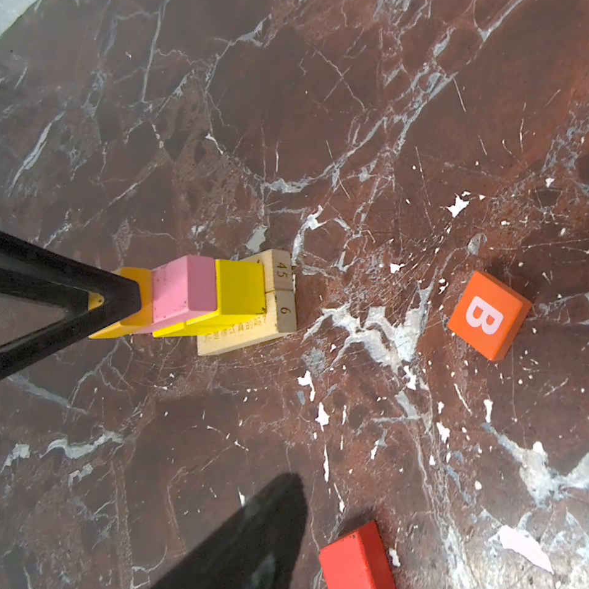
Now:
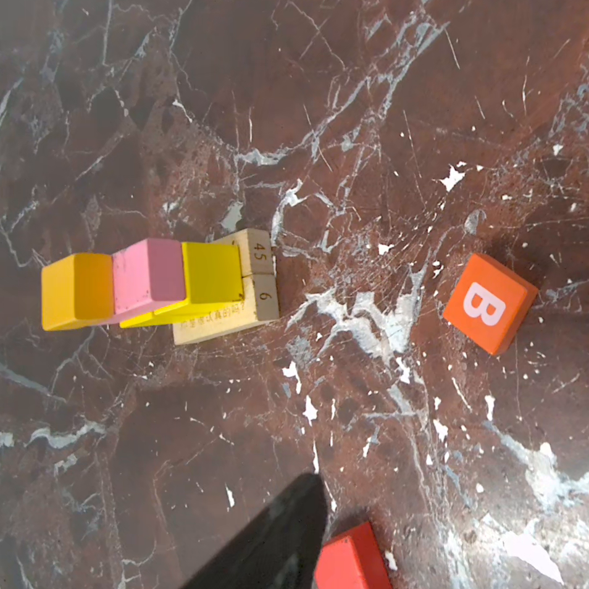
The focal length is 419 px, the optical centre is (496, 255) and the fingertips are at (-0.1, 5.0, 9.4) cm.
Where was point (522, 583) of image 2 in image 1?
[516, 574]
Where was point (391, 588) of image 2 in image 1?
[394, 583]
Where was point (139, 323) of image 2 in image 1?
[169, 333]
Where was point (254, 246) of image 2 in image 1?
[277, 265]
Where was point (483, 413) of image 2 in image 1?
[482, 416]
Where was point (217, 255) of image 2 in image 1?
[245, 271]
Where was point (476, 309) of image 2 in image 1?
[477, 320]
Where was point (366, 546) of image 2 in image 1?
[372, 544]
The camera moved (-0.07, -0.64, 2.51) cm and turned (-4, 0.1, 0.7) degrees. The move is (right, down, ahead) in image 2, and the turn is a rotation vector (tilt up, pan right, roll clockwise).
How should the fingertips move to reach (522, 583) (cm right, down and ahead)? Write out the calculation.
Same point in image 1: (516, 574)
Lens distortion: small
With the camera's turn undone = (516, 574) rotated by (4, -0.1, -0.7) degrees = (518, 530)
Disparity in y = 530 − 583 = -53 px
Pixels from centre = 530 − 255 = 275 px
Depth = (focal length × move down − pixels from centre × move ahead) / disparity = (419 × (-0.64) − 275 × 2.51) / (-53) = (-268.16 − 690.25) / (-53) = -958.41 / (-53) = 18.1 cm
Right of the camera ≈ 1.1 cm
Down from the camera ≈ 13.3 cm
From the fingertips = (right, down, depth) − fingertips = (1.1, 13.3, 18.1) − (-0.1, 5.0, 9.4) = (1.2, 8.3, 8.7) cm
Between the fingers? no
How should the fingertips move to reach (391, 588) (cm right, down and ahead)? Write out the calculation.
Same point in image 1: (394, 583)
Lens distortion: small
With the camera's turn undone = (394, 583) rotated by (4, -0.1, -0.7) degrees = (402, 539)
Disparity in y = 539 − 588 = -49 px
Pixels from centre = 539 − 255 = 284 px
Depth = (focal length × move down − pixels from centre × move ahead) / disparity = (419 × (-0.64) − 284 × 2.51) / (-49) = (-268.16 − 712.84) / (-49) = -981 / (-49) = 20.0 cm
Right of the camera ≈ -5.0 cm
Down from the camera ≈ 14.9 cm
From the fingertips = (right, down, depth) − fingertips = (-5.0, 14.9, 20.0) − (-0.1, 5.0, 9.4) = (-4.9, 9.9, 10.6) cm
Between the fingers? no
